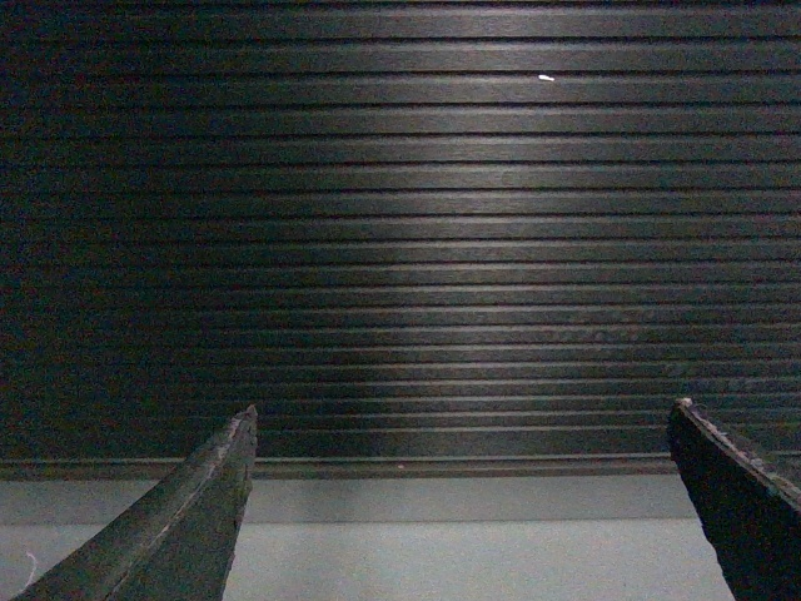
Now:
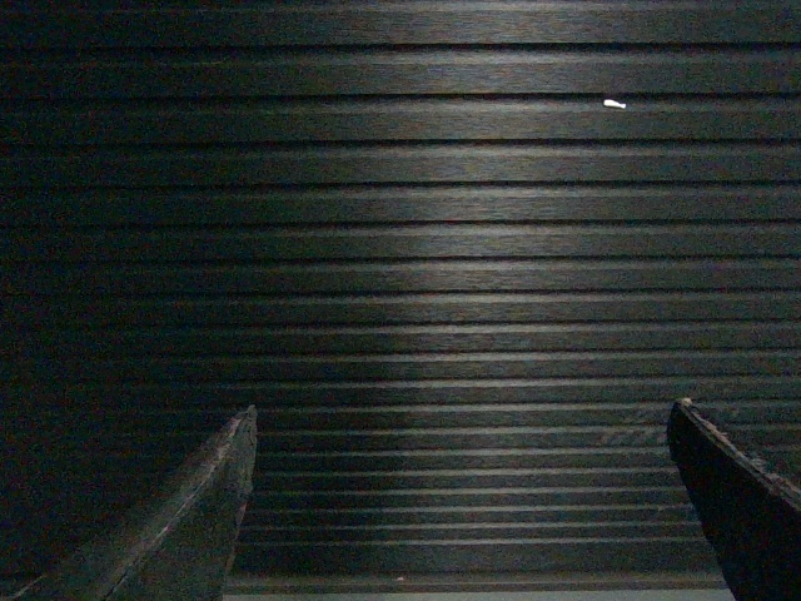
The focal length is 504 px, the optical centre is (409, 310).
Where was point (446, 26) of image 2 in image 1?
[430, 25]
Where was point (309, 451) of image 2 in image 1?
[330, 351]
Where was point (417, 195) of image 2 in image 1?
[411, 144]
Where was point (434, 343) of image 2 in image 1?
[425, 260]
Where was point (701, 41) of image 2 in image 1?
[602, 35]
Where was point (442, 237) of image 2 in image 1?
[429, 175]
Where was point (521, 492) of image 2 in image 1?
[493, 387]
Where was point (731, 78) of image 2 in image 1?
[625, 60]
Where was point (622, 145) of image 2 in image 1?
[554, 108]
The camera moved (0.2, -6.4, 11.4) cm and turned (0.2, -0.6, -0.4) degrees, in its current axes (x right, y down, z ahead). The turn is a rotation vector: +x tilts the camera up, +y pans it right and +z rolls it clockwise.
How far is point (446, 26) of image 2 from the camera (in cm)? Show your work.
In image 1: (430, 25)
Lens distortion: small
With the camera's turn undone = (430, 25) rotated by (-0.2, 0.6, 0.4) degrees = (437, 27)
Disparity in x = 437 - 446 = -9 px, too small to triangulate
Depth ≈ 23.4 cm
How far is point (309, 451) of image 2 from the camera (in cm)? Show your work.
In image 1: (330, 351)
Lens distortion: small
With the camera's turn undone = (330, 351) rotated by (-0.2, 0.6, 0.4) degrees = (335, 352)
Disparity in y = 352 - 451 = -99 px
Pixels from centre = 352 - 310 = 42 px
Depth = (focal length * move down - pixels from centre * move ahead) / disparity = (504 * (-6.4) - 42 * 11.4) / (-99) = (-3225.6 - 478.8) / (-99) = -3704.4 / (-99) = 37.4 cm
